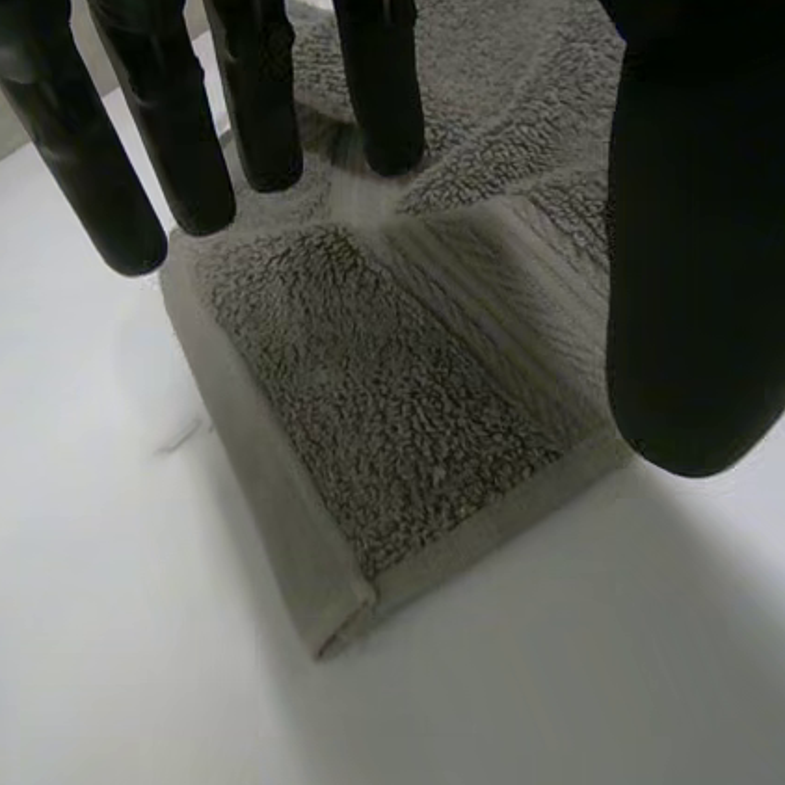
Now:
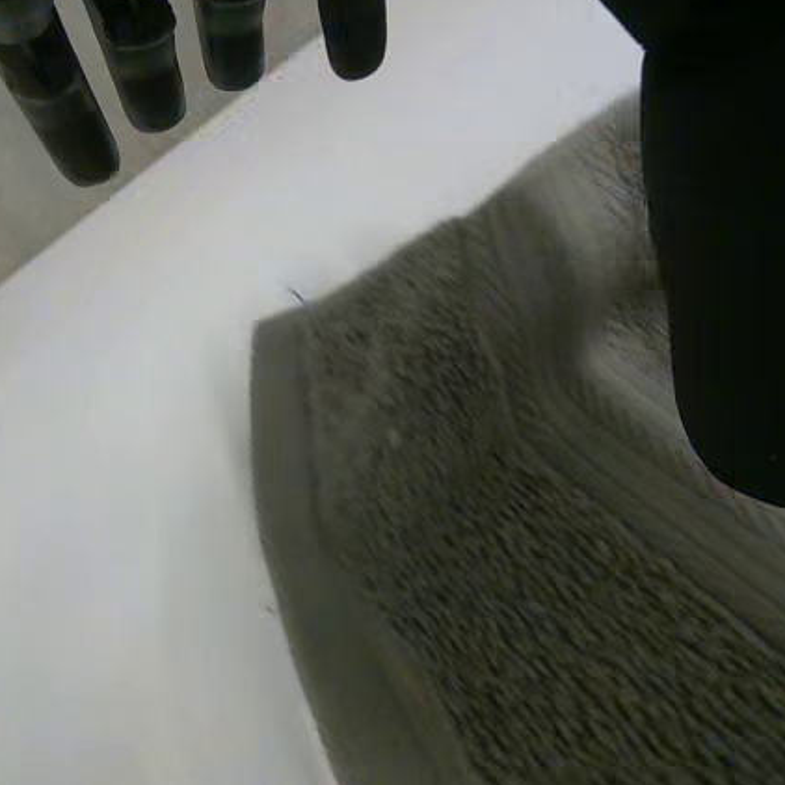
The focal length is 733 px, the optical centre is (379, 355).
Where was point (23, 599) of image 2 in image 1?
out of view
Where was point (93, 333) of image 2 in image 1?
out of view
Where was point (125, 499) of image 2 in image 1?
out of view
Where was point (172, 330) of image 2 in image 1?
[41, 223]
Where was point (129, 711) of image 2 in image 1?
out of view
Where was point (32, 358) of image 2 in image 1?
out of view
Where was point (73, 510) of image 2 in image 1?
out of view
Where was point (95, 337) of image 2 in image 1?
out of view
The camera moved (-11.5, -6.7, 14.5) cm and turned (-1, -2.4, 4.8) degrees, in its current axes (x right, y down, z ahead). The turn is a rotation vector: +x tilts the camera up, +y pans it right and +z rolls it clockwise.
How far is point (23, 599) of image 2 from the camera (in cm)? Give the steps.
In image 1: out of view, so can't triangulate
Estimated depth ~ 27.0 cm
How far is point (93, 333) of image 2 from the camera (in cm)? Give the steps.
In image 1: out of view, so can't triangulate
Estimated depth ~ 40.0 cm
